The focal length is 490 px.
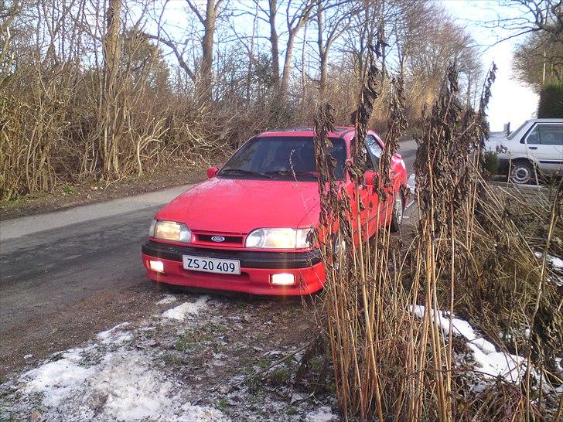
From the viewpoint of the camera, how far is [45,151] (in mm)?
9953

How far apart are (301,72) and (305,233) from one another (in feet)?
67.1

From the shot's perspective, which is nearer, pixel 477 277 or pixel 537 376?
pixel 537 376

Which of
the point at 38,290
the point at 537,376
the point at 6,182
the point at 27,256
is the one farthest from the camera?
the point at 6,182

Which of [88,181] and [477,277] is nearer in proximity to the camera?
[477,277]

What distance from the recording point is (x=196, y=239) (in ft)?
13.8

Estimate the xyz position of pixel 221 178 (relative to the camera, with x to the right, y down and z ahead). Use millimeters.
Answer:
(-662, -363, 5410)

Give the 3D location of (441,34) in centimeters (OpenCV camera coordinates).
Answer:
(1019, -1128, 3125)

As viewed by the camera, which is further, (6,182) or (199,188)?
(6,182)

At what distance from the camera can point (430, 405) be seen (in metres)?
2.39

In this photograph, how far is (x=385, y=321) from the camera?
2.56 meters

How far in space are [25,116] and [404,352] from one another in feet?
30.4

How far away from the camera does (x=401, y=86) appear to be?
2.47 metres

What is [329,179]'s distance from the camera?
248 cm

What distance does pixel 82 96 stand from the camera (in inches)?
453

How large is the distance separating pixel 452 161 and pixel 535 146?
11.3 meters

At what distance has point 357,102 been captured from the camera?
2.42 metres

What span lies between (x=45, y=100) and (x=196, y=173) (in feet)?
17.6

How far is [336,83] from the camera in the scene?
2302cm

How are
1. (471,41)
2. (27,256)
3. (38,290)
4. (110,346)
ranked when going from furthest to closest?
(471,41), (27,256), (38,290), (110,346)

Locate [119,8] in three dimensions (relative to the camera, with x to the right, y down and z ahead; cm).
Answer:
(-370, -464, 1118)

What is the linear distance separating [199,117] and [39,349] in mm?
12828

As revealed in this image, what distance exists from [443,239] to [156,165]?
1266 cm
